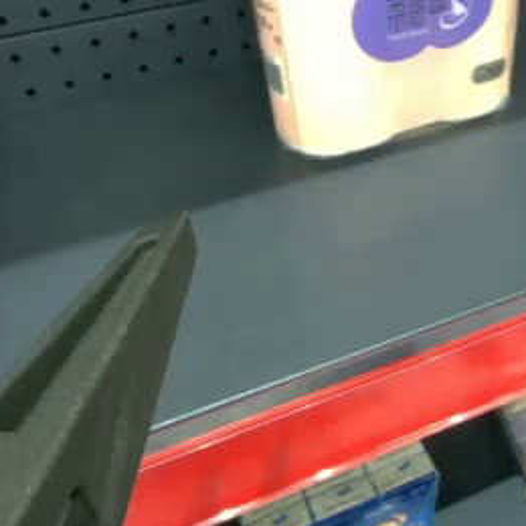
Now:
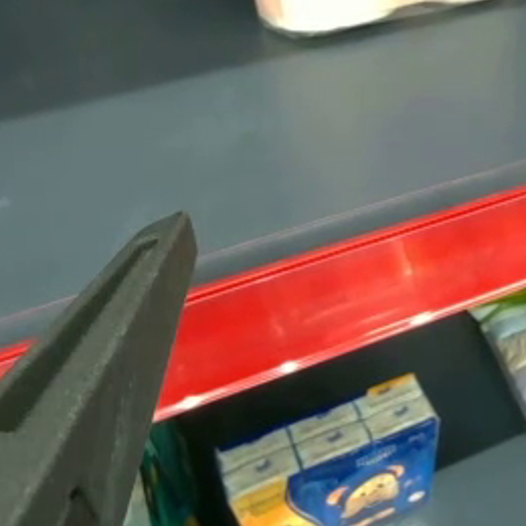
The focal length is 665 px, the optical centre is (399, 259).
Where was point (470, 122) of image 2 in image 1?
[463, 253]
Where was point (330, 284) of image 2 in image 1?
[346, 406]
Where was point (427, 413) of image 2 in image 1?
[428, 468]
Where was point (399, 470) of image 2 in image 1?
[402, 518]
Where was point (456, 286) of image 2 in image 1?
[451, 400]
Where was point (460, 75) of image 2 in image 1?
[455, 201]
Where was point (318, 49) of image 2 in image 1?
[331, 171]
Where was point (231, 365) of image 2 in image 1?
[264, 475]
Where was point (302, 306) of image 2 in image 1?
[323, 425]
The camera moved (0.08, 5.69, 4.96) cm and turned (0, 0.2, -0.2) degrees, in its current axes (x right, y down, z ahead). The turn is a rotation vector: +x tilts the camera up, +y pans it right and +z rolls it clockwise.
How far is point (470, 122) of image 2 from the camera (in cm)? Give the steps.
Match in image 1: (463, 253)
Lens distortion: small
Corrected for the turn = (463, 253) rotated by (0, -0.2, 0.2) degrees = (461, 253)
Disparity in y = 253 − 122 = 131 px
Pixels from centre = 253 − 259 = -6 px
Depth = (focal length × move down − pixels from centre × move ahead) ÷ disparity = (665 × 5.69 − (-6) × 4.96) ÷ 131 = (3783.85 − (-29.76)) ÷ 131 = 3813.61 ÷ 131 = 29.1 cm
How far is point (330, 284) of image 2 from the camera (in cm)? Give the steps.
Match in image 1: (346, 406)
Lens distortion: small
Corrected for the turn = (346, 406) rotated by (0, -0.2, 0.2) degrees = (343, 406)
Disparity in y = 406 − 284 = 122 px
Pixels from centre = 406 − 259 = 147 px
Depth = (focal length × move down − pixels from centre × move ahead) ÷ disparity = (665 × 5.69 − 147 × 4.96) ÷ 122 = (3783.85 − 729.12) ÷ 122 = 3054.73 ÷ 122 = 25.0 cm
